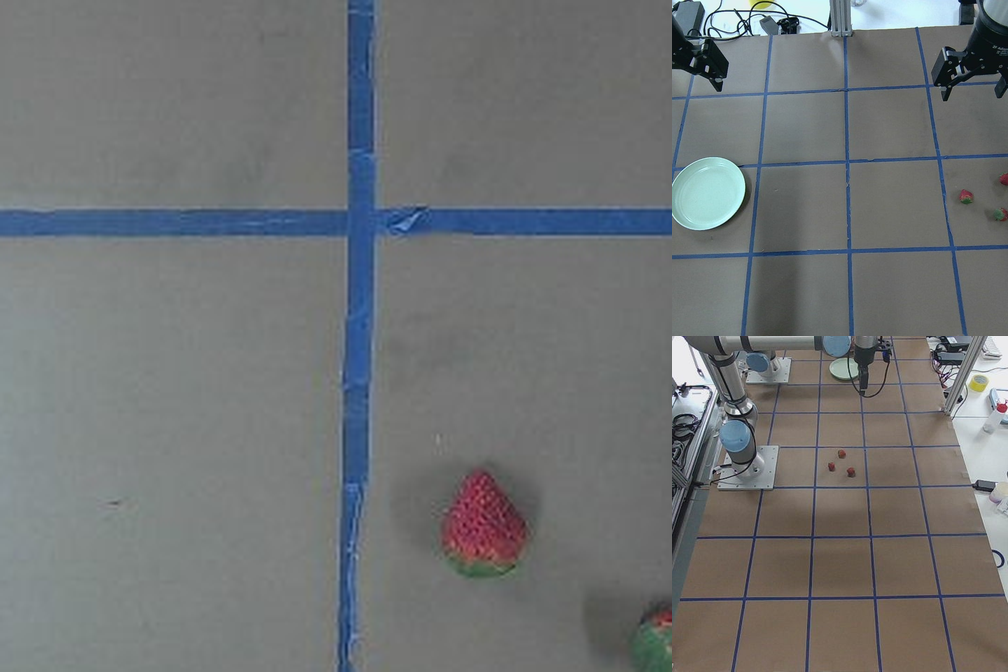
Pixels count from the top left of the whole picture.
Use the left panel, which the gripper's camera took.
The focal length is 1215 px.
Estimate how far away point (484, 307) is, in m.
0.46
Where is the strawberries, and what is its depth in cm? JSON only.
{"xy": [484, 524], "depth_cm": 44.6}
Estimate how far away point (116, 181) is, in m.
0.45
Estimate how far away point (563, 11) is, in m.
0.44
